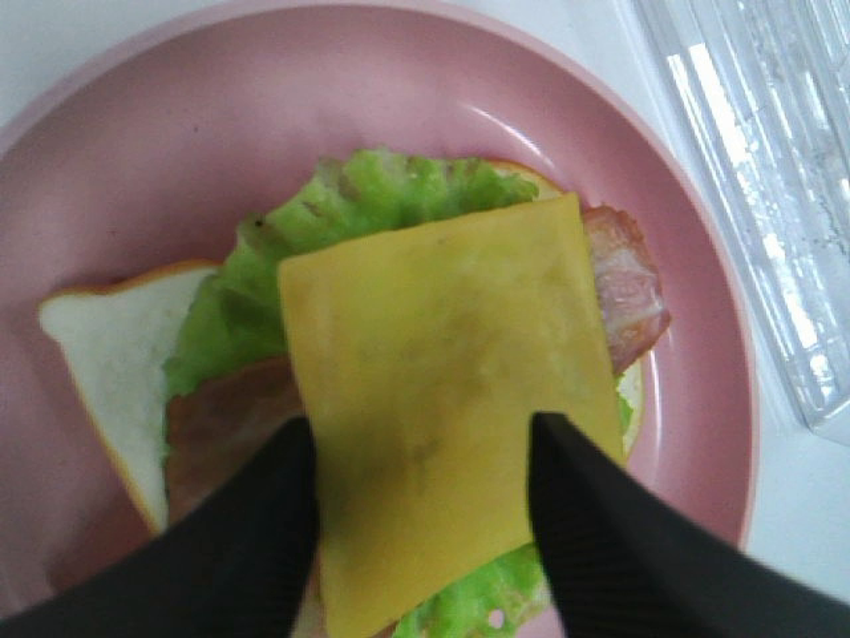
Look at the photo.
What side-to-side motion aligns the claw with the white bread slice @ (106, 332) (centimeters)?
Answer: left by 6.2 cm
Estimate the vertical offset, in the gripper frame, from the end-effector axis to the cheese @ (438, 398). Give it in centimeters.
Answer: up by 0.6 cm
Would the gripper still be short of the white bread slice @ (106, 332) after advancing 4 cm in the direction it points? Reply YES or NO.
Answer: NO
